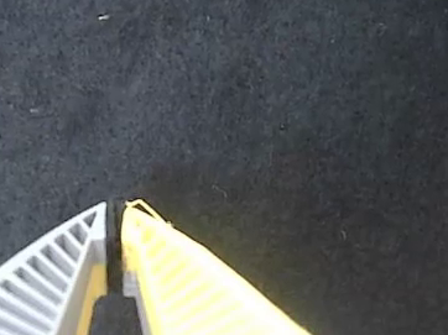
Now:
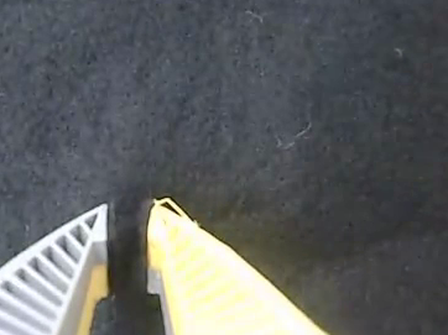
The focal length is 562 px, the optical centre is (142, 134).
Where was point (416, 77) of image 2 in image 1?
[356, 257]
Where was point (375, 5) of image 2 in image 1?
[325, 190]
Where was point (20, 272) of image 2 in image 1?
on the gripper
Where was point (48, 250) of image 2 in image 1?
on the gripper
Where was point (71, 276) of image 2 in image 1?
on the gripper
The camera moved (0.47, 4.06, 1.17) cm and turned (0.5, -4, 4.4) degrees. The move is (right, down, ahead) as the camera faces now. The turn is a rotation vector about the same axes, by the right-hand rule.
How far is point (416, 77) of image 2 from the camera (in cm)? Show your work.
Same point in image 1: (356, 257)
Lens distortion: small
Corrected for the turn = (356, 257) rotated by (-0.5, 4, -4.4) degrees = (412, 247)
Parallax in y = 247 - 77 = 170 px
Pixels from centre = 247 - 134 = 113 px
Depth = (focal length * move down - pixels from centre * move ahead) / parallax = (562 * 4.06 - 113 * 1.17) / 170 = (2281.72 - 132.21) / 170 = 2149.51 / 170 = 12.6 cm
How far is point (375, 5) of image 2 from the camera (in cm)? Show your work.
Same point in image 1: (325, 190)
Lens distortion: small
Corrected for the turn = (325, 190) rotated by (-0.5, 4, -4.4) degrees = (374, 180)
Parallax in y = 180 - 5 = 175 px
Pixels from centre = 180 - 134 = 46 px
Depth = (focal length * move down - pixels from centre * move ahead) / parallax = (562 * 4.06 - 46 * 1.17) / 175 = (2281.72 - 53.82) / 175 = 2227.9 / 175 = 12.7 cm
